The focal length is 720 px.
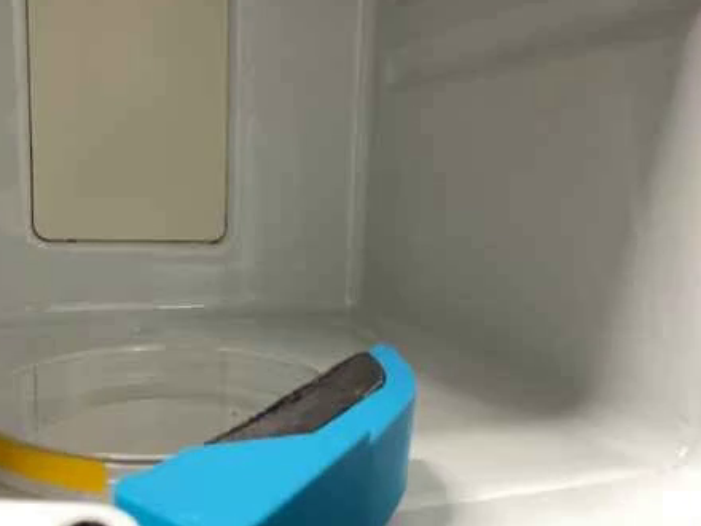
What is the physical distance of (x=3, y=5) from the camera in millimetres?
302

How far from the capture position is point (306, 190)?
369 millimetres

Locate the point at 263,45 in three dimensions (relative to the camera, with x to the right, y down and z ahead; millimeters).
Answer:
(-42, -104, 347)

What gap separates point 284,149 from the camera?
0.36 m

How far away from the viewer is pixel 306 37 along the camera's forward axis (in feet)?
1.16

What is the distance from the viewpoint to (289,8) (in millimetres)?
349

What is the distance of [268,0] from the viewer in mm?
345

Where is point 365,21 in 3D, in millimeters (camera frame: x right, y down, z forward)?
(7, -120, 363)

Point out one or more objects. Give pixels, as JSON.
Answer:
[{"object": "round clear petri dish", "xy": [37, 463]}]

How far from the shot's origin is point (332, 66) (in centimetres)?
36.2

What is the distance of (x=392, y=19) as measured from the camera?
1.184 ft
